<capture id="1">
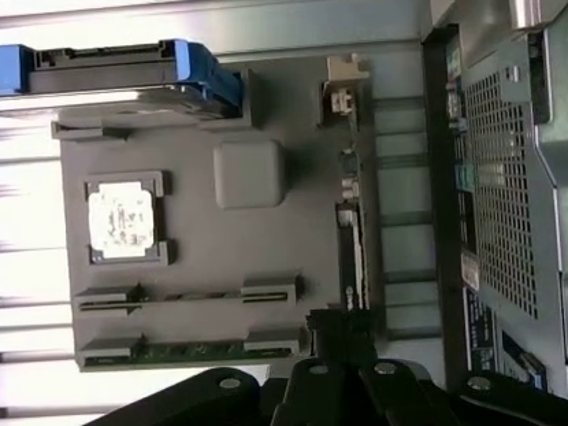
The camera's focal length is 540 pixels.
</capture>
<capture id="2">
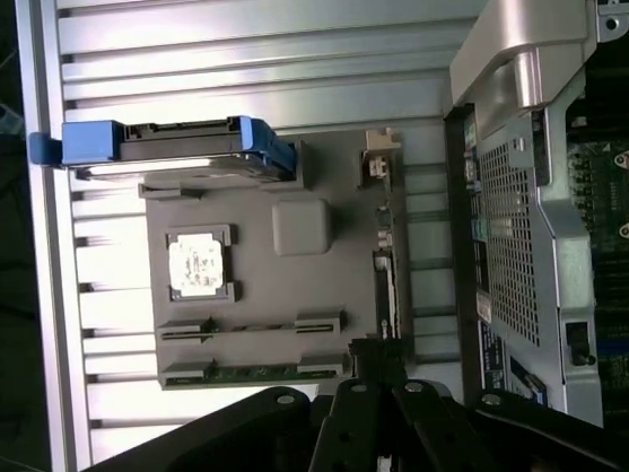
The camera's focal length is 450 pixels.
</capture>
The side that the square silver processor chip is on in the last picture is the left.
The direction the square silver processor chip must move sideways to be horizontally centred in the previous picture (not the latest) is right.
